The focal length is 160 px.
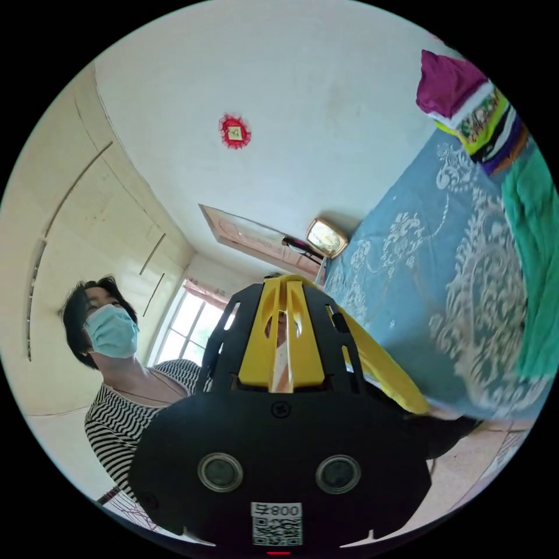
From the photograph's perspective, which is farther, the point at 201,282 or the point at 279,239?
the point at 201,282

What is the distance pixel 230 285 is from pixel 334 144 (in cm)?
426.4

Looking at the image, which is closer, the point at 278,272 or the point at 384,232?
the point at 384,232

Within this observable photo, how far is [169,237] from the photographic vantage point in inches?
133.34

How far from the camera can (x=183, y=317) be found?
451.8 centimetres

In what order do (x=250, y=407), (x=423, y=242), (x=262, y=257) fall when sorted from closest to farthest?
(x=250, y=407) → (x=423, y=242) → (x=262, y=257)

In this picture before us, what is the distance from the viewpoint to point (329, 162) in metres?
1.027

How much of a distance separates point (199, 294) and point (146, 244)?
7.018ft

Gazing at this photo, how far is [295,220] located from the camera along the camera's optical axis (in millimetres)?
1921

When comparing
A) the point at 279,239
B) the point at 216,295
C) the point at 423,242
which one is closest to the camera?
the point at 423,242

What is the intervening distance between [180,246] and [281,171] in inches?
151.13

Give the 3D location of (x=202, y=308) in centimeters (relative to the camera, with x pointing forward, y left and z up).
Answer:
(460.5, 241.7, -74.3)

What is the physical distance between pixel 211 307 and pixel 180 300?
1.085m

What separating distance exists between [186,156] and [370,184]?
197.1cm

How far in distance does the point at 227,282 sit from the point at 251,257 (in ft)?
4.879

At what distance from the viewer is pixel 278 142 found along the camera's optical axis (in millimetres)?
1007

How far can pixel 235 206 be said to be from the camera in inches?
81.85

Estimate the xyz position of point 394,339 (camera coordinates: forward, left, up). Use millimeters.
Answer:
(525, -437, -215)

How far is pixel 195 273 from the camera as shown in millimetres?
4572

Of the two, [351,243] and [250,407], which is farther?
[351,243]

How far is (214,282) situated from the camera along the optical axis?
4.548m

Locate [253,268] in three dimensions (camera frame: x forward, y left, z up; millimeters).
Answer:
(4193, 746, 410)

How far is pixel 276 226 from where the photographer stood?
220.5 centimetres
